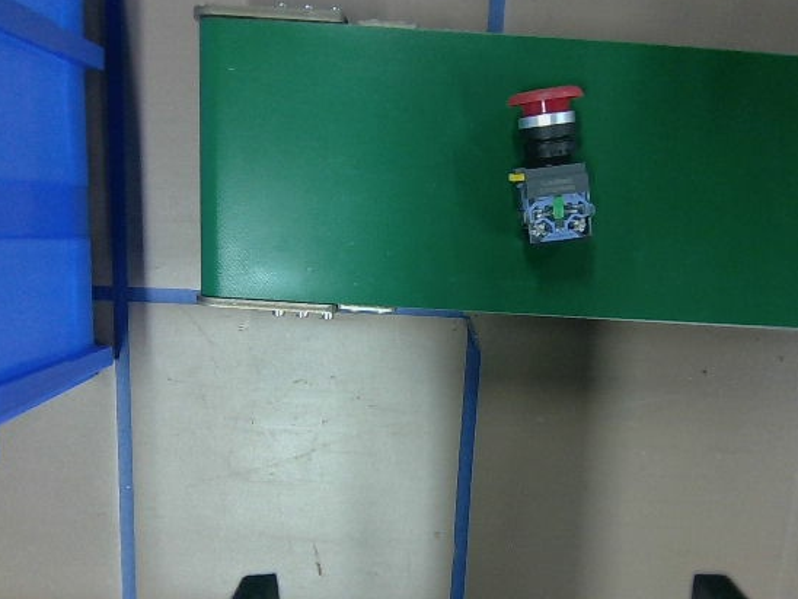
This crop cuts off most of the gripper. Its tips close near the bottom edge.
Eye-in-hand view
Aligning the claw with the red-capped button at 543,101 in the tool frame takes 4.1 cm to the right and 16.3 cm up.
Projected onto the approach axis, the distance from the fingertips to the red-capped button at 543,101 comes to 21.6 cm.
